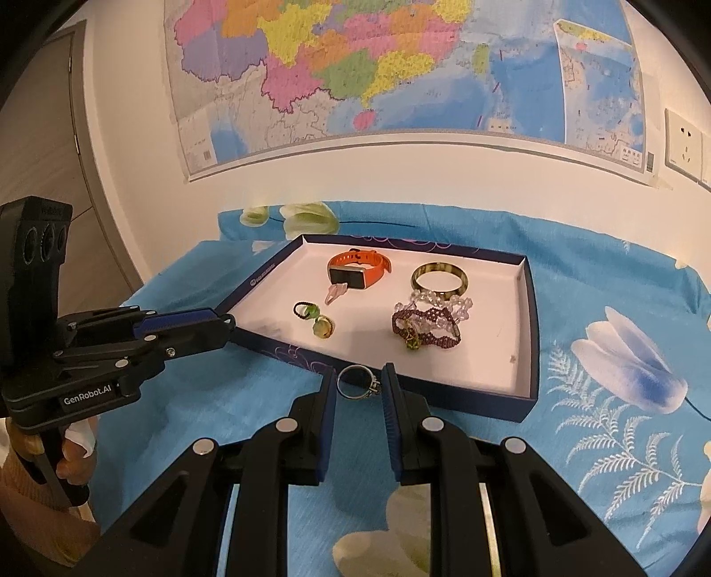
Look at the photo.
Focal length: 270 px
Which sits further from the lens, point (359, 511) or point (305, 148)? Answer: point (305, 148)
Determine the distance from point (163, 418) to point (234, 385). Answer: about 0.084 metres
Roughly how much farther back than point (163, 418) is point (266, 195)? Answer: about 0.294 metres
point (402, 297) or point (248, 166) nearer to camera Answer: point (402, 297)
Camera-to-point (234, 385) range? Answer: about 0.219 metres
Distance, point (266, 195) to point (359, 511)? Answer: about 0.526 metres
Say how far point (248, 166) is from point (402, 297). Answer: about 0.417 metres
